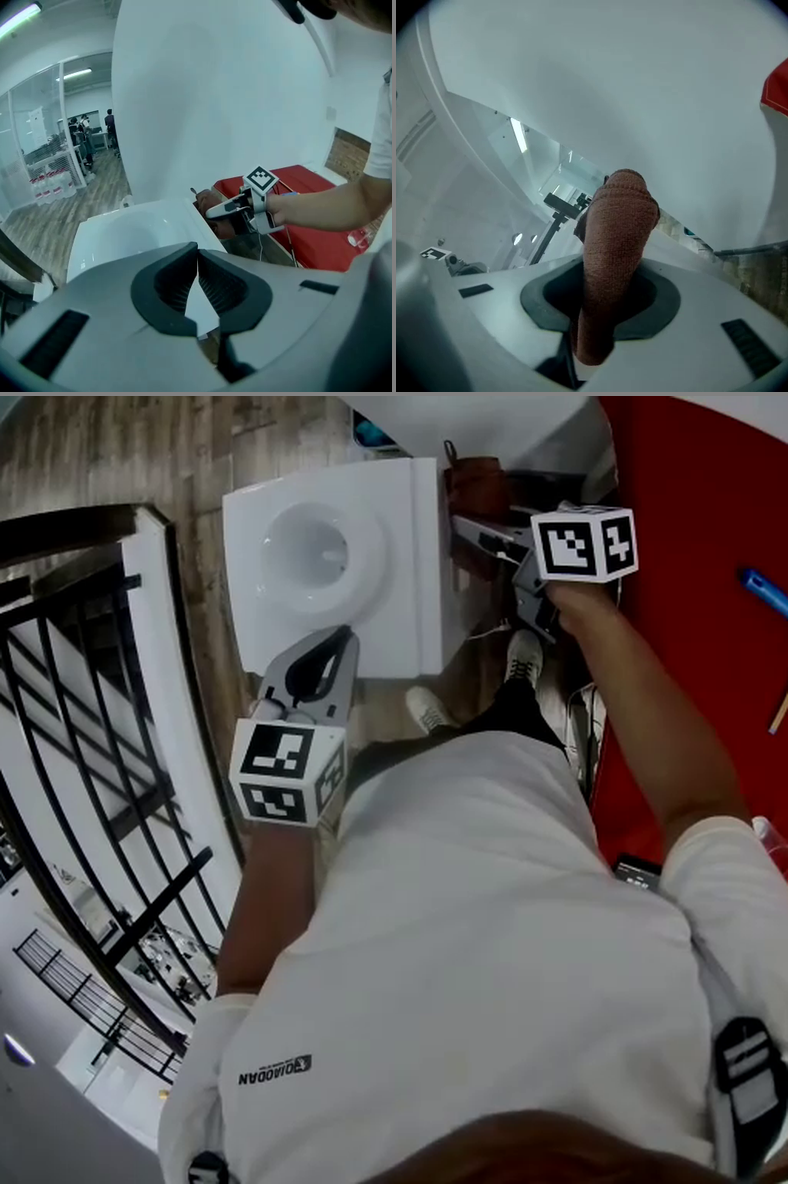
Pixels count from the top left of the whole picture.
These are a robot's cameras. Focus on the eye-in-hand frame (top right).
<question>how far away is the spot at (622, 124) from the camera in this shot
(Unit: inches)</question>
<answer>The depth is 8.1 in.</answer>
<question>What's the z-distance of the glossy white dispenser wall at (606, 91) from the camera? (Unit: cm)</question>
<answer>Close to 16.6 cm.</answer>
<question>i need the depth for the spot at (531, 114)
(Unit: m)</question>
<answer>Depth: 0.288 m.</answer>
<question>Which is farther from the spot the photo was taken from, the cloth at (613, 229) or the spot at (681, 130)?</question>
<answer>The spot at (681, 130) is further.</answer>
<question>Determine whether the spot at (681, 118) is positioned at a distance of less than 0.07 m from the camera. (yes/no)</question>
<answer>no</answer>
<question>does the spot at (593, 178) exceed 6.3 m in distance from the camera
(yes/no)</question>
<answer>no</answer>
